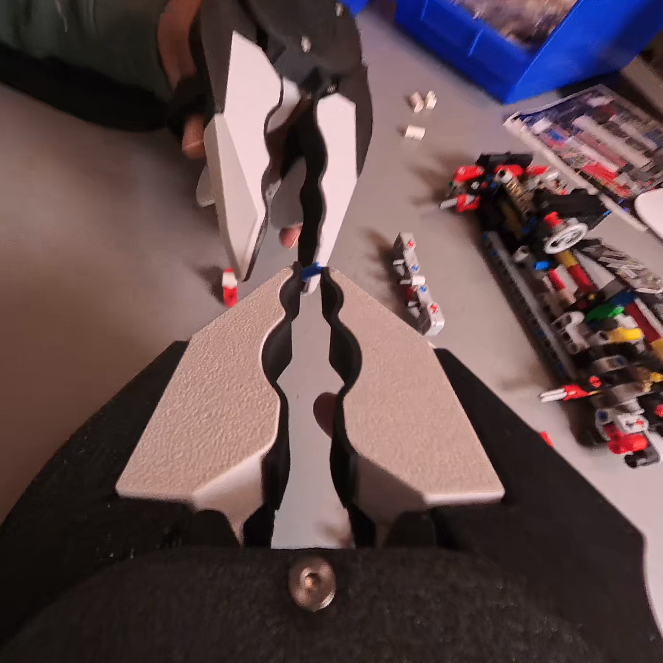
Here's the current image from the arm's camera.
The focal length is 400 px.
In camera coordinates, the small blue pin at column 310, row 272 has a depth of 15.5 cm.
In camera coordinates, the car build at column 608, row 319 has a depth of 24.6 cm.
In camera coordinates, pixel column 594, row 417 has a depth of 24.3 cm.
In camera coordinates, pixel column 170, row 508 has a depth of 6.3 cm.
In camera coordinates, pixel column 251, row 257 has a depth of 15.6 cm.
